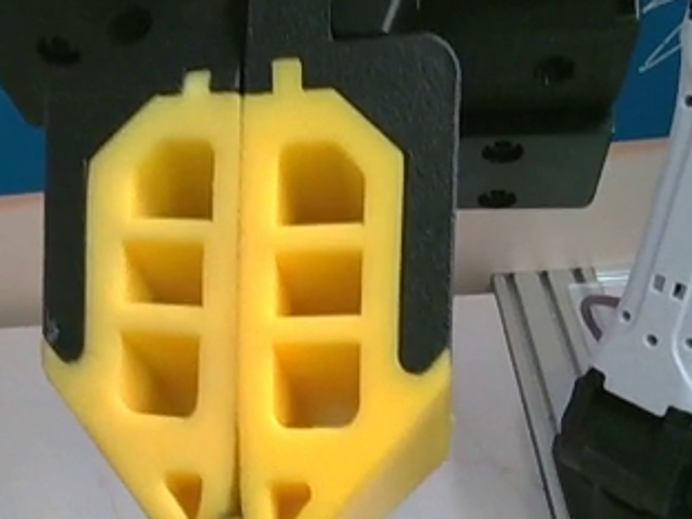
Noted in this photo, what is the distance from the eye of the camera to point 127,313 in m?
0.105

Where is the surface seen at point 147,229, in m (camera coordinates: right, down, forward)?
(-0.025, -0.004, 0.106)

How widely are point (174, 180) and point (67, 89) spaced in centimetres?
1.8

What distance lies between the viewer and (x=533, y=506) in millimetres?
599

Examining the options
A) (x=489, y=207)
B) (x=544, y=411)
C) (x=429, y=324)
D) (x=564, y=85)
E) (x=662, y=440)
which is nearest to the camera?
(x=429, y=324)

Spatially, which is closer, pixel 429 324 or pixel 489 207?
pixel 429 324

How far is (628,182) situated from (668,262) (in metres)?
0.351

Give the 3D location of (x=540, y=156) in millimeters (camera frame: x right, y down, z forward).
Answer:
(31, -17, 150)

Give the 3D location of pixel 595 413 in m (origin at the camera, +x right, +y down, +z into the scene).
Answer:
(0.133, 0.084, 0.483)

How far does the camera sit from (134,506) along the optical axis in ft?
2.026

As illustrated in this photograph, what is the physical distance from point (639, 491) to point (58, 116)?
1.416 ft

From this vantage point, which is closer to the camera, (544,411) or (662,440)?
(662,440)

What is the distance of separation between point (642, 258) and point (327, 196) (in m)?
0.377

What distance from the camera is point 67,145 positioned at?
109 millimetres

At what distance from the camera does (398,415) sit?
3.95 inches

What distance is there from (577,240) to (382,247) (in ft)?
2.402

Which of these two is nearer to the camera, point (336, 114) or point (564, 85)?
point (336, 114)

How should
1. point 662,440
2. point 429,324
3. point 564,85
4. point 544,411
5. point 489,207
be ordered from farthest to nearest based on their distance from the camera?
point 544,411 → point 662,440 → point 489,207 → point 564,85 → point 429,324

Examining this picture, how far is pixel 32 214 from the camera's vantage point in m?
0.780

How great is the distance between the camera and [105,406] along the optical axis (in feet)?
0.339

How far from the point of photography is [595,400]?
19.00 inches

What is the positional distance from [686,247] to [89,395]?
1.251ft

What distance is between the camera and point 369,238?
0.103 meters
